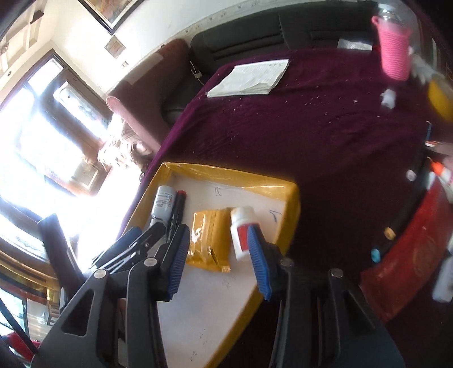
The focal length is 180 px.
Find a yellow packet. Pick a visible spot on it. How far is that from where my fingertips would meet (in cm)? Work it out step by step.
Where the fingertips would meet: pixel (219, 234), depth ≈ 12.9 cm
Yellow packet: pixel (208, 241), depth ≈ 17.4 cm
Forward = object depth − fingertip depth = 17.4 − 12.9 = 4.5 cm
Right of the fingertips ≈ -1.1 cm
Down from the fingertips ≈ 2.0 cm
Total distance = √(forward² + right² + down²) = √(4.5² + (-1.1)² + 2.0²) = 5.0 cm
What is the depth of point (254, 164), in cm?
23.4
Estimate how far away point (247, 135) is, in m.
0.270
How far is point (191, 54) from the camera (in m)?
1.173
